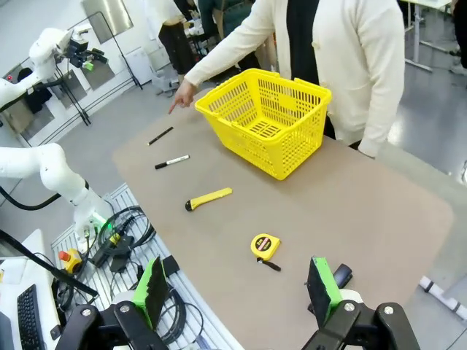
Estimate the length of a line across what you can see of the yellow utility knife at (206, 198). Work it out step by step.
Actual size: about 14.4 cm
Opposite edges: (185, 207), (230, 188)
Size in pixels = sqrt((230 - 185)^2 + (207 - 188)^2) = 49 px
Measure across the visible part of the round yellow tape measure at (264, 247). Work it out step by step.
Actual size: about 7.5 cm
Opposite edges: (264, 233), (265, 264)
Size in pixels = sqrt((265 - 264)^2 + (264 - 233)^2) = 31 px
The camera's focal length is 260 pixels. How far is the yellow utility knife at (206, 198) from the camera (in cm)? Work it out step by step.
Distance = focal length * actual size / size in pixels = 260 * 14.4 / 49 = 76.4 cm
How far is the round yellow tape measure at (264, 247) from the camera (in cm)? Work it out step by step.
Distance = focal length * actual size / size in pixels = 260 * 7.5 / 31 = 62.9 cm
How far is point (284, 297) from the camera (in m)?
0.527
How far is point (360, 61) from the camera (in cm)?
62.6
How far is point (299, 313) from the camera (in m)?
0.496
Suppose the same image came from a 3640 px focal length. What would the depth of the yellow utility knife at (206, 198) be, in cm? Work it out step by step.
Distance = focal length * actual size / size in pixels = 3640 * 14.4 / 49 = 1069.7 cm
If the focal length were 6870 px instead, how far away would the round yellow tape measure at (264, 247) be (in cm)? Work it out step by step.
Distance = focal length * actual size / size in pixels = 6870 * 7.5 / 31 = 1662.1 cm
